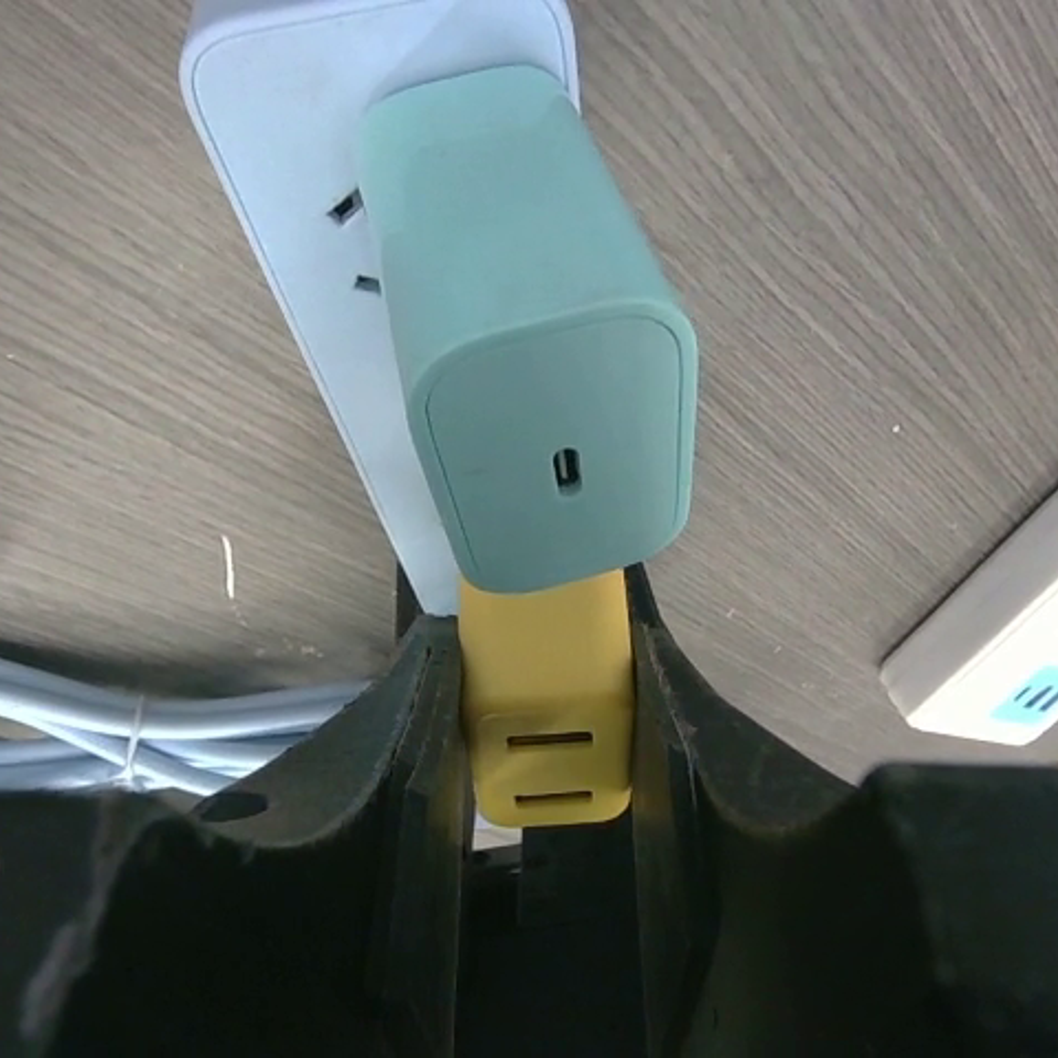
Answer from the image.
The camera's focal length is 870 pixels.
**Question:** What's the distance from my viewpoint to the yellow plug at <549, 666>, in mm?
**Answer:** 124

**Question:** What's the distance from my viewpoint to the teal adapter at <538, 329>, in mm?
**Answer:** 82

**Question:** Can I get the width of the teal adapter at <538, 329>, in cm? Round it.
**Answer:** 3

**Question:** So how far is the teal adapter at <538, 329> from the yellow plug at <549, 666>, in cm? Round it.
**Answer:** 6

